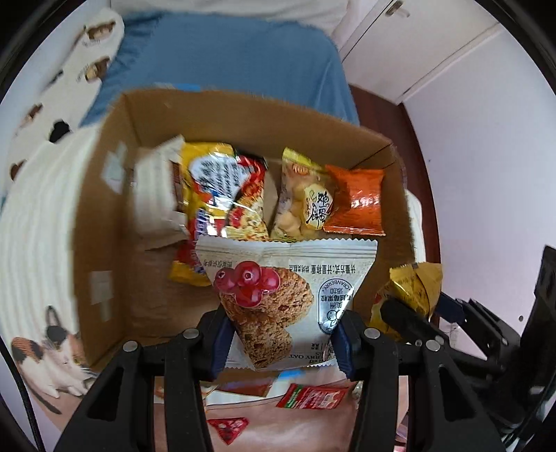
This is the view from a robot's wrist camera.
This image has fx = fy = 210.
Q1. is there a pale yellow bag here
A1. yes

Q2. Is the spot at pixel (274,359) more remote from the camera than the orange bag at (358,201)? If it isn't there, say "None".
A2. no

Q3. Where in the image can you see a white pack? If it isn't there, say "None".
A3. (156,198)

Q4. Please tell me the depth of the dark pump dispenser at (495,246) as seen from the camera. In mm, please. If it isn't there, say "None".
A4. None

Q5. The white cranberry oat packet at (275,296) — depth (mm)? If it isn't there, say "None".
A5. Depth: 89 millimetres.

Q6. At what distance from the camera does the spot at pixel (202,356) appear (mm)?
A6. Roughly 68 millimetres from the viewpoint.

